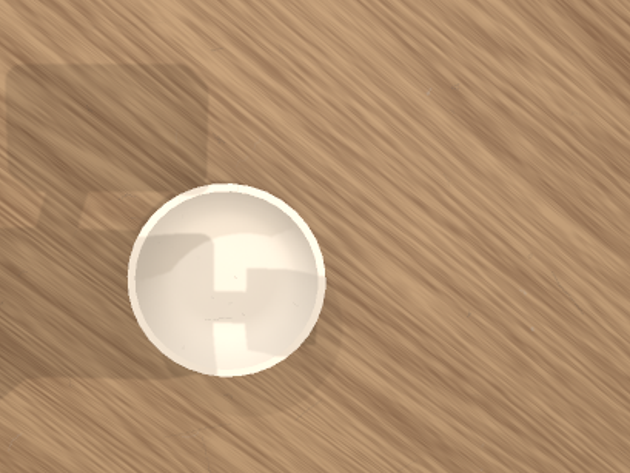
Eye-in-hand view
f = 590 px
the bowl at (227, 279) z distance from camera:
0.25 metres
farther from viewpoint the point at (8, 96) vs the point at (385, 432):
the point at (385, 432)
d(the bowl at (227, 279), the point at (433, 338)):
0.09 metres
measured depth of the point at (65, 449):
0.26 metres
depth reading for the point at (407, 124):
0.25 metres
